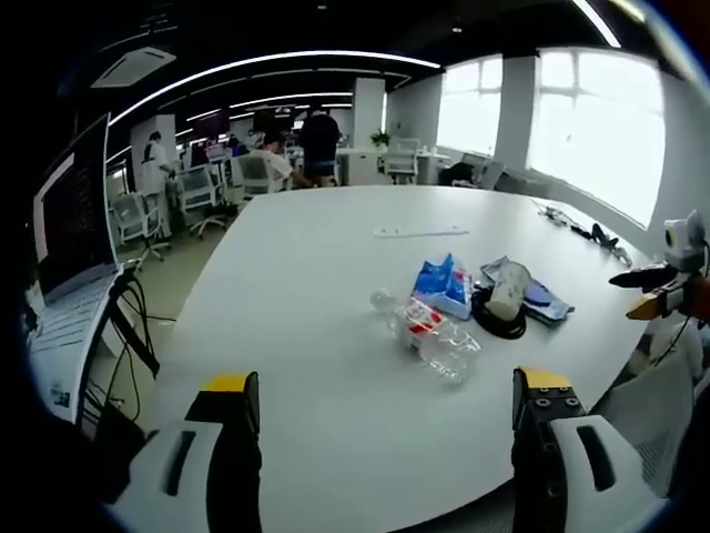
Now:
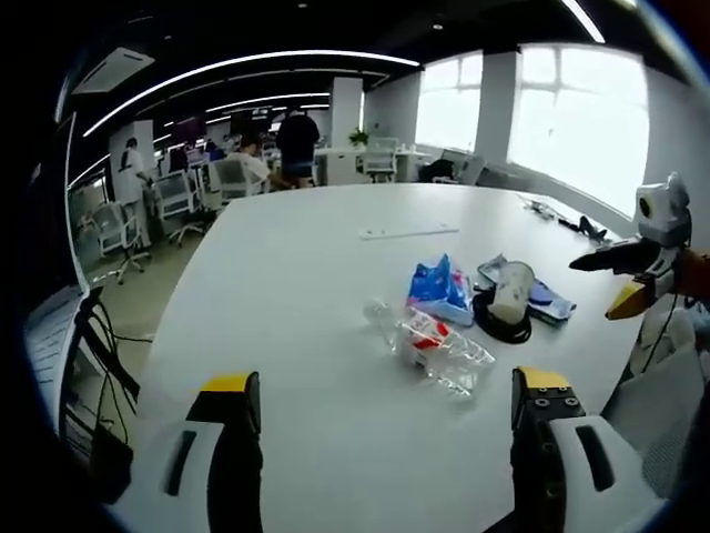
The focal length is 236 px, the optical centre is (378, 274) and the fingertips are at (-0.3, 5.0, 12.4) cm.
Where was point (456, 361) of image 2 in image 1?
[445, 346]
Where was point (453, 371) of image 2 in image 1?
[444, 356]
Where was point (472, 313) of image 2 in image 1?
[469, 308]
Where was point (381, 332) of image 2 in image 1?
[384, 318]
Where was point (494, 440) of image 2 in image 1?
[481, 422]
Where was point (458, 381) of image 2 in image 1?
[448, 365]
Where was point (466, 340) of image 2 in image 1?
[457, 328]
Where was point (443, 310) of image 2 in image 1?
[442, 303]
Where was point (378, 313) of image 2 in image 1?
[381, 301]
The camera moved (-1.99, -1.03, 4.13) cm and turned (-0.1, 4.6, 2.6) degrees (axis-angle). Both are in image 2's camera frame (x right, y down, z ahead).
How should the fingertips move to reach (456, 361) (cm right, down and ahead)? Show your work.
In image 1: (445, 346)
Lens distortion: too large to triangulate
Depth by eye ≈ 23.1 cm
Right of the camera ≈ 8.3 cm
Down from the camera ≈ 9.3 cm
Offset = (right, down, depth) - fingertips = (8.3, 9.3, 23.1) - (-0.3, 5.0, 12.4) = (8.6, 4.3, 10.7) cm
If I closed now, would that point be between the fingertips? no
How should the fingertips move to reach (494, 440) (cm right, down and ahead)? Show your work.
In image 1: (481, 422)
Lens distortion: too large to triangulate
Depth by eye ≈ 18.5 cm
Right of the camera ≈ 12.5 cm
Down from the camera ≈ 17.9 cm
Offset = (right, down, depth) - fingertips = (12.5, 17.9, 18.5) - (-0.3, 5.0, 12.4) = (12.8, 12.9, 6.1) cm
If I closed now, would that point be between the fingertips? no
